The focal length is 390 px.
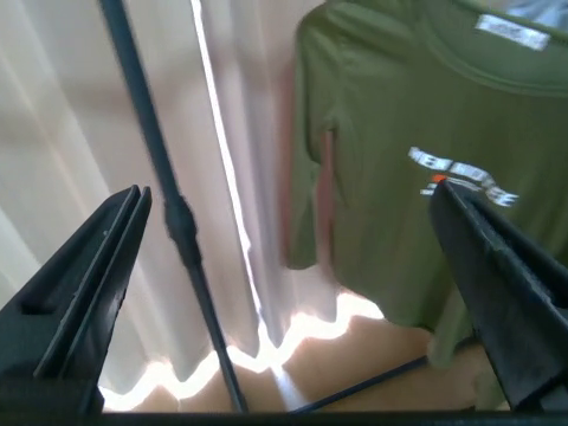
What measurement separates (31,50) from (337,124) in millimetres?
386

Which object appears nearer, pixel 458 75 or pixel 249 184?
pixel 458 75

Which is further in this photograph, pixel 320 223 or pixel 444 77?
pixel 320 223

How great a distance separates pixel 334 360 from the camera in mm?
1025

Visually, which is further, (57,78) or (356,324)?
(356,324)

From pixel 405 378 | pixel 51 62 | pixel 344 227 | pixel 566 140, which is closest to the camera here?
pixel 566 140

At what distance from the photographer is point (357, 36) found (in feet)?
1.319

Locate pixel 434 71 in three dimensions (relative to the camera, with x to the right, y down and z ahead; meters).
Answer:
(0.146, -0.137, 0.379)

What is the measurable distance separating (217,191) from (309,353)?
1.924 feet

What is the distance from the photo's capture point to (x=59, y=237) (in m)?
0.630

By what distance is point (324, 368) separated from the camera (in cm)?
101.2

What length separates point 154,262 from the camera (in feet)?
2.355

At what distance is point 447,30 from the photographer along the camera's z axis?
0.358m

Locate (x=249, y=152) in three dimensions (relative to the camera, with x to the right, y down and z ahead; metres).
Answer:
(-0.058, -0.100, 0.628)

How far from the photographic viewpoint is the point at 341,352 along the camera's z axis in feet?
3.410

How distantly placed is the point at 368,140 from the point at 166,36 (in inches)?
11.23

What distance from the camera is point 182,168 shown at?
1.997ft

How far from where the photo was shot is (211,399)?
964 mm

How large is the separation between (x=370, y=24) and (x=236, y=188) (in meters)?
0.358

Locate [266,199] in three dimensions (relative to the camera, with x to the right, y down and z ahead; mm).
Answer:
(-32, -26, 712)

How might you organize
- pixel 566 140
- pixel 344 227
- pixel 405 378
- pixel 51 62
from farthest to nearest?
pixel 405 378 → pixel 344 227 → pixel 51 62 → pixel 566 140

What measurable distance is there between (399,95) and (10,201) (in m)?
0.571

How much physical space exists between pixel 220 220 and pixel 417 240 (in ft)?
1.152
